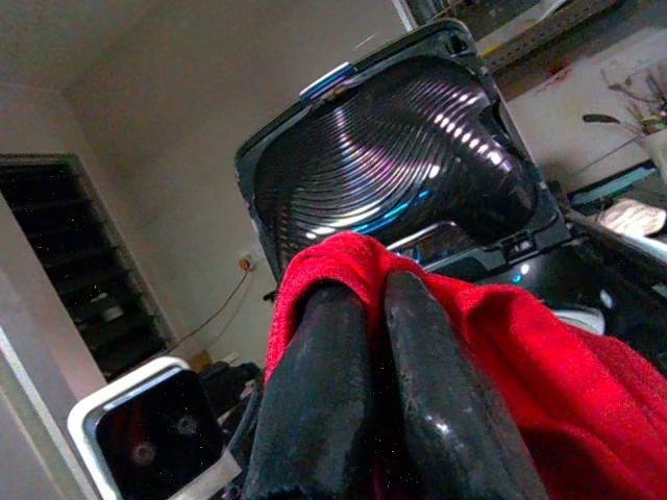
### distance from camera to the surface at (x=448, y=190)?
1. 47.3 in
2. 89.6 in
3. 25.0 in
3. 25.0 in

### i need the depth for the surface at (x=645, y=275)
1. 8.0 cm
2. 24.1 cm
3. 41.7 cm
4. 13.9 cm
3. 41.7 cm

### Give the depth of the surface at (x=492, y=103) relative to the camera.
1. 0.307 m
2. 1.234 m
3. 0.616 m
3. 0.616 m

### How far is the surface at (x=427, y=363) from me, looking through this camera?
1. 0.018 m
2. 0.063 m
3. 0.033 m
2. 0.063 m

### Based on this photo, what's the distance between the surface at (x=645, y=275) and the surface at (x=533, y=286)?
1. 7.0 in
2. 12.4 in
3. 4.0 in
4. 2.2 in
1. 7.0 in

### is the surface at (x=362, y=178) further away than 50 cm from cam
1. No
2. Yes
2. Yes

